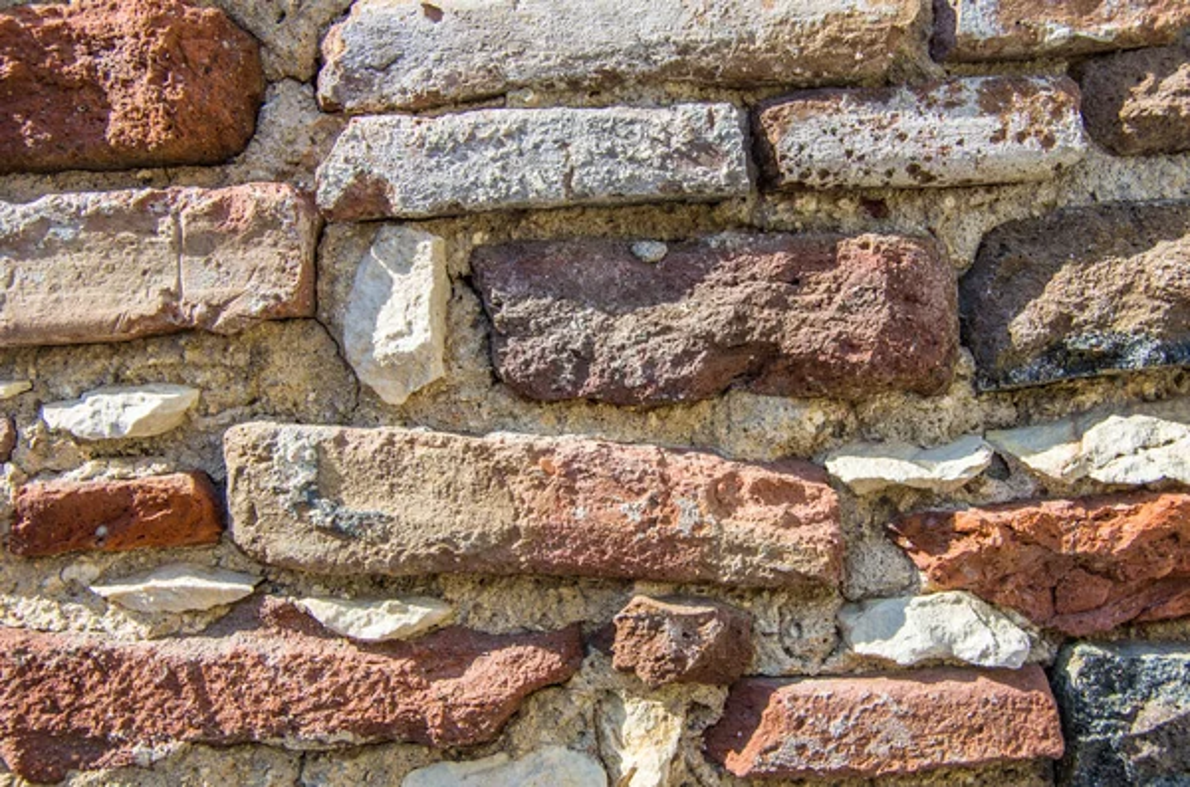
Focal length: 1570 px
the long horizontal brick seen at 522,508 real-world length	10.4 inches
the white stone seen at 935,631 length estimate	3.3 inches
length of the brown stone seen at 718,318	7.9 inches
